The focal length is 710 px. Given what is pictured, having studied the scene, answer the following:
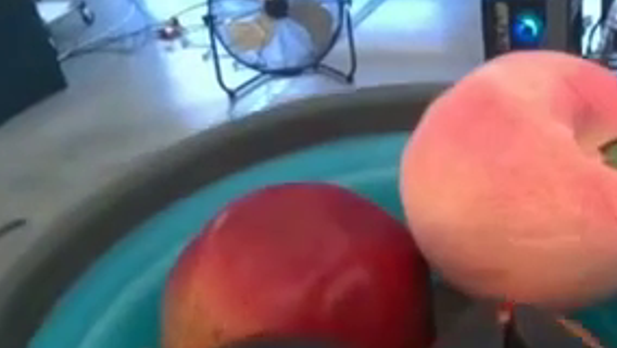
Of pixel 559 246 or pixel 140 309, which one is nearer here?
pixel 559 246

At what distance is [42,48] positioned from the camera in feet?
11.292

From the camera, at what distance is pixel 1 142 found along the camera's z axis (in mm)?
3114

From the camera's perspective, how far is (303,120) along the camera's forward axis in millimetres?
257

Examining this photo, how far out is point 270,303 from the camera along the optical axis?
16.2 cm

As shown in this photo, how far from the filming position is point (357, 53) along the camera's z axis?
3116mm

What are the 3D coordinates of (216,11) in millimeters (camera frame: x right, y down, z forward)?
(-362, -668, 3091)

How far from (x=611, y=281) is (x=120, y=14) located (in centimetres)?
430.6

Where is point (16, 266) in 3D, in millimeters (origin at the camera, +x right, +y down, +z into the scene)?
(-76, 25, 205)

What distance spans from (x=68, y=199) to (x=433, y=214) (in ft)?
0.387

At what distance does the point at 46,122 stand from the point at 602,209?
3.267 m

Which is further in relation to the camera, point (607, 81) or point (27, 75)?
point (27, 75)

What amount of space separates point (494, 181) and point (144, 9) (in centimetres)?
422.7

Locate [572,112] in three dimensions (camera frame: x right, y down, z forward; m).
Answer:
(0.065, -0.016, 0.167)

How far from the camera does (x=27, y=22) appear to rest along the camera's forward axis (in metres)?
3.373

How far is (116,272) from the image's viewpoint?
0.221 m

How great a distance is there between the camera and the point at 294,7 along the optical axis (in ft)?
9.784

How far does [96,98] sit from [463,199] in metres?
3.319

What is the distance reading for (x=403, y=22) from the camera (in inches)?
131.82

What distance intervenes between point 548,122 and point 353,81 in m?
2.746

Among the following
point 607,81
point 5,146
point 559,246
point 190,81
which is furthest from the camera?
point 190,81

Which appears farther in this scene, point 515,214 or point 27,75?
point 27,75

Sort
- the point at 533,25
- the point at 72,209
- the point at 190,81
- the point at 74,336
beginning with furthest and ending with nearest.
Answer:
the point at 190,81, the point at 533,25, the point at 72,209, the point at 74,336
